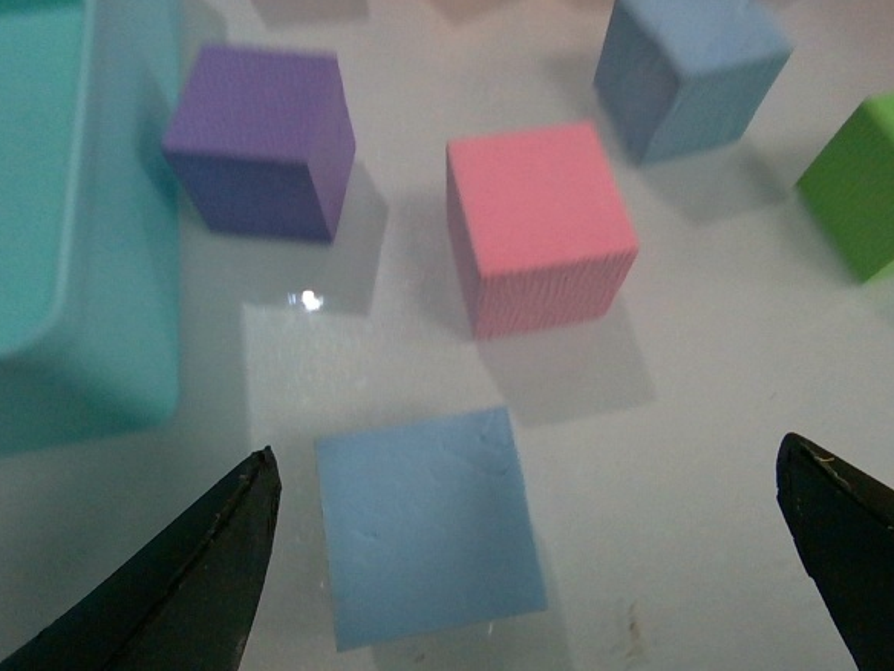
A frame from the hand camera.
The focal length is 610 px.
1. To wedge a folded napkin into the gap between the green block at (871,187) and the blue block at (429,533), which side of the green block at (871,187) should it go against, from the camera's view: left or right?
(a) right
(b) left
(b) left
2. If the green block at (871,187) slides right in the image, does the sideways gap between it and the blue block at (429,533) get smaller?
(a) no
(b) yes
(a) no
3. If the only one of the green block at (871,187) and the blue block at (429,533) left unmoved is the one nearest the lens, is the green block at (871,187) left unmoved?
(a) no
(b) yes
(a) no
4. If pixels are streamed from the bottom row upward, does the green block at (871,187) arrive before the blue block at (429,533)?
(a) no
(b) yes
(a) no
